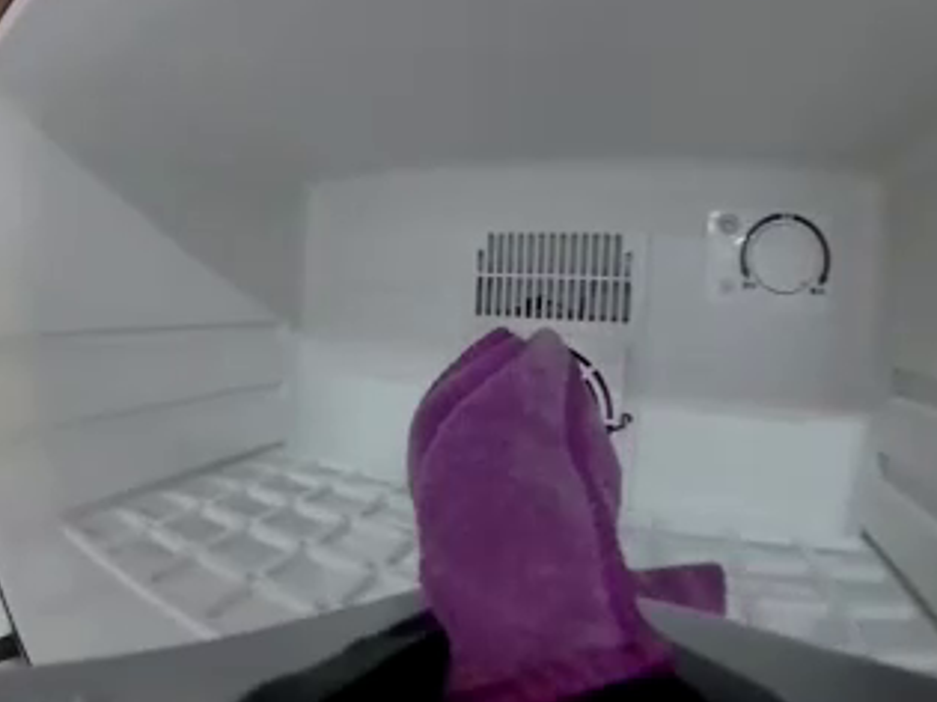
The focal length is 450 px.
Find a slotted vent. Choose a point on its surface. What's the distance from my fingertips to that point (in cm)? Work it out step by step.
Where the fingertips would meet: at (492, 582), depth: about 10.7 cm
Slotted vent: at (530, 278), depth: about 23.6 cm
Ahead = object depth - fingertip depth = 23.6 - 10.7 = 12.9 cm
Right of the fingertips: about 1.3 cm
Down from the fingertips: about -10.3 cm
Distance = sqrt(ahead^2 + right^2 + down^2) = sqrt(12.9^2 + 1.3^2 + (-10.3)^2) = 16.6 cm
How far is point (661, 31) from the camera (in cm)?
10.8
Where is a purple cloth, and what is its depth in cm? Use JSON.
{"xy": [530, 590], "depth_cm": 8.1}
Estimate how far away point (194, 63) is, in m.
0.12
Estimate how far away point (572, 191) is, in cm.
22.3
